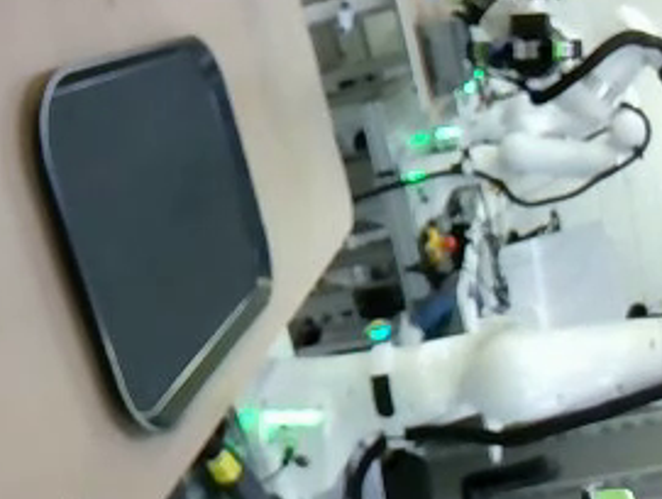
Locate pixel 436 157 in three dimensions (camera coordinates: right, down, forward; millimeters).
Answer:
(329, -284, 2751)

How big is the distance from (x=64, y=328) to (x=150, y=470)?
13.3 cm

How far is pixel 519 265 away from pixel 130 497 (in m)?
2.449

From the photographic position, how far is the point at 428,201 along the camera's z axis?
275.2cm

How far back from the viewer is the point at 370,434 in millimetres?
1183

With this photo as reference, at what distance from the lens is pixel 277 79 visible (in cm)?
103.6

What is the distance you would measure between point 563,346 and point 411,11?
1476 mm

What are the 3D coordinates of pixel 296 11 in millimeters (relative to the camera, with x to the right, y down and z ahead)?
(-45, -325, 1186)

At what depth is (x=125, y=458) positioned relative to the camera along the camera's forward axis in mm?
578

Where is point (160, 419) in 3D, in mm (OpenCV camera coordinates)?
(-119, 120, 612)

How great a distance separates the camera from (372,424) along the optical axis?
116.5 cm

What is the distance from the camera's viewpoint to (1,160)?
50.1cm

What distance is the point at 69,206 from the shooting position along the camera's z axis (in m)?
0.565

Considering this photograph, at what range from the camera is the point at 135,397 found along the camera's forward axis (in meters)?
0.600

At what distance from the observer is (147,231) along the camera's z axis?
663 millimetres

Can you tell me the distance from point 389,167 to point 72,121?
213.7 centimetres
